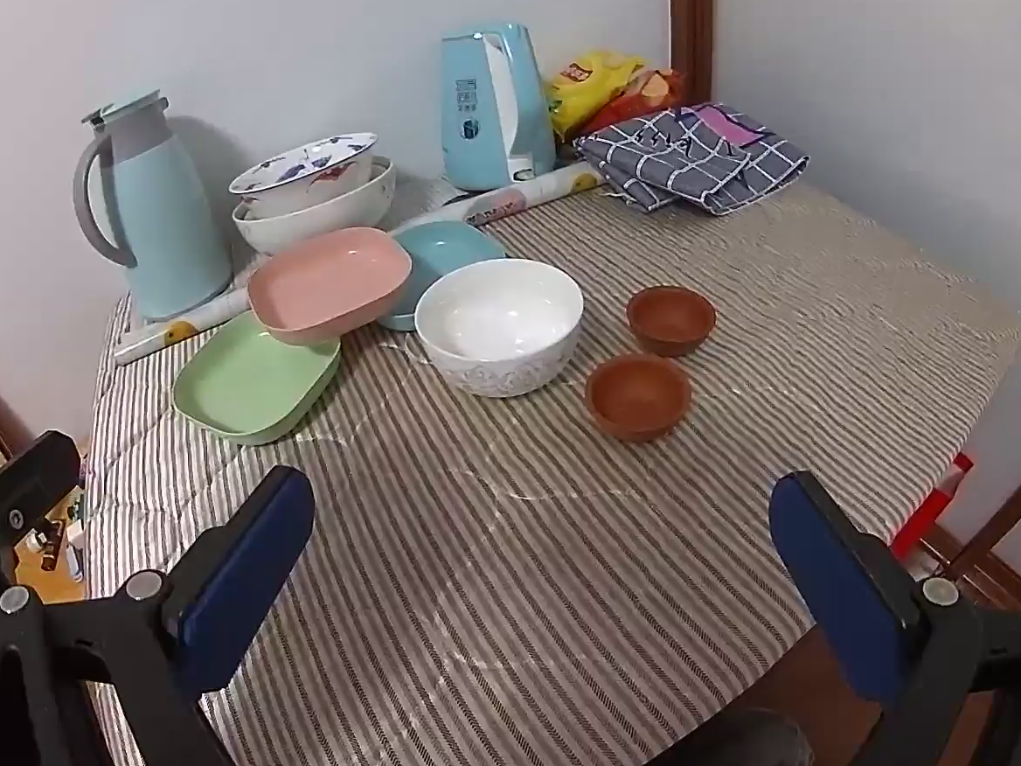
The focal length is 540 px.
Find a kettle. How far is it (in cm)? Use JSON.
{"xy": [498, 139], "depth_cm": 61.4}
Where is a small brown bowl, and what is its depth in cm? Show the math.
Position in the image: (635, 395)
Opposite edges: (586, 394), (689, 401)
Apparent size = √((689 - 586)² + (401 - 394)²) = 103 px
True size ≈ 7.2 cm
Depth = focal length · true size / apparent size = 540 · 7.2 / 103 = 37.7 cm
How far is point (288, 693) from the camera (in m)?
0.224
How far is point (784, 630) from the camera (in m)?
0.244
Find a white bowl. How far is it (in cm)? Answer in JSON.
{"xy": [498, 324], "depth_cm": 43.0}
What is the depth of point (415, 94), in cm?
67.7
